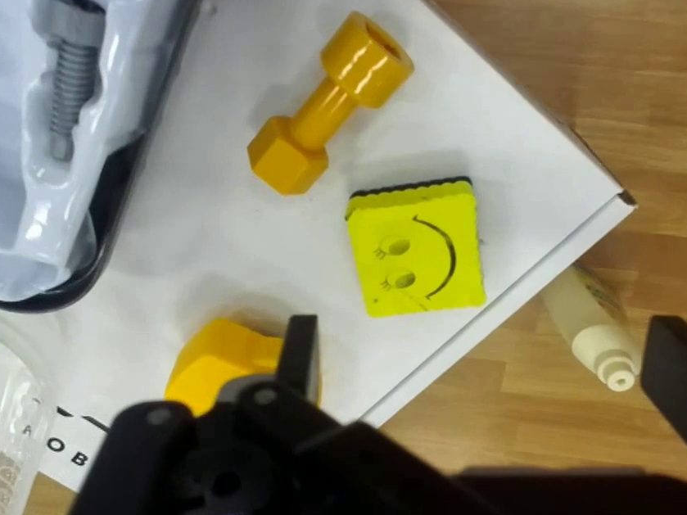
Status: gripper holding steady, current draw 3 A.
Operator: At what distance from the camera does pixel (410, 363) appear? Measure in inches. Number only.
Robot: 11.4
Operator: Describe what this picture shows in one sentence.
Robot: A robot gripper is above a white box holding a yellow smiley-face sponge-like block, yellow-orange plastic pieces and a dark-rimmed tray, with a pale bottle on the wooden surface beside it.
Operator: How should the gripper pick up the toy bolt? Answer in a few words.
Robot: Grip across its narrow middle.
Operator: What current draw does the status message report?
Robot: The reported current draw is 3 A.
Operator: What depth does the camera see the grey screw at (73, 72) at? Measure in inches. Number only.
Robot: 7.5
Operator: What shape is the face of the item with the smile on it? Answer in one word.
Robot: Square
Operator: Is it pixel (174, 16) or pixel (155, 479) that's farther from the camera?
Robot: pixel (174, 16)
